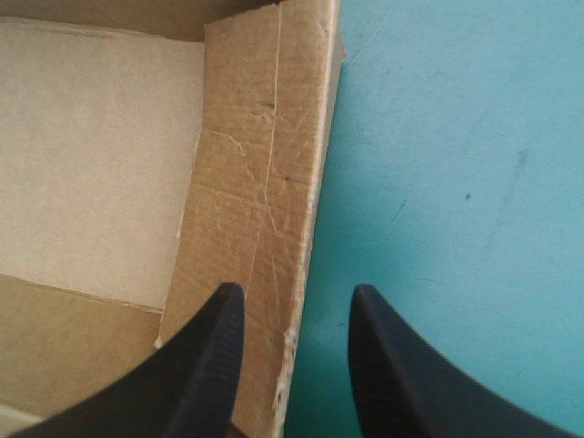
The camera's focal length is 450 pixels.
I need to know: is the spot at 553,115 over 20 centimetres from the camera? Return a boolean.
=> true
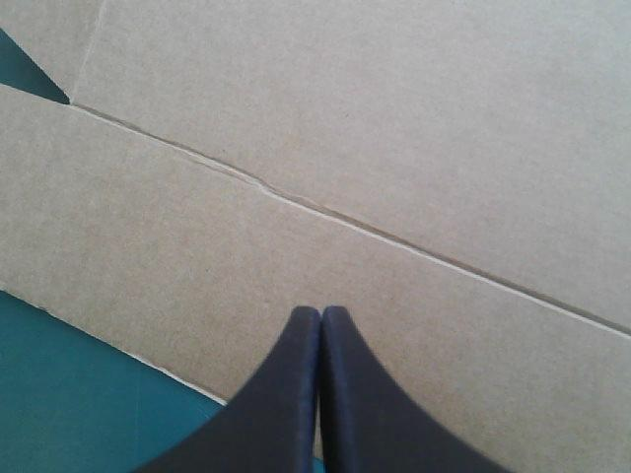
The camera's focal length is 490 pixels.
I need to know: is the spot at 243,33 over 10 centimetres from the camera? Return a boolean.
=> true
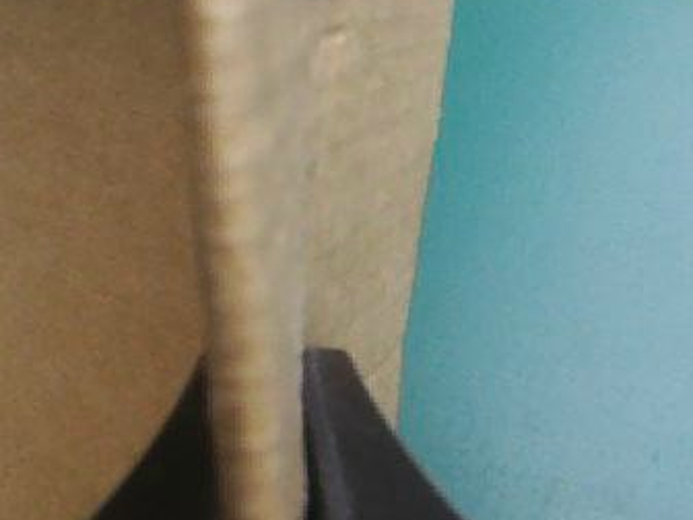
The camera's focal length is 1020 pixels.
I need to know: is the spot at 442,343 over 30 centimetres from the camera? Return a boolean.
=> true
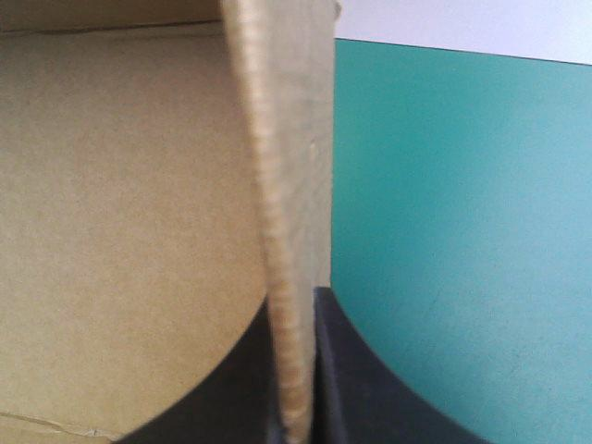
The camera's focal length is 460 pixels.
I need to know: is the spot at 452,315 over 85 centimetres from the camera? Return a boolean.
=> false
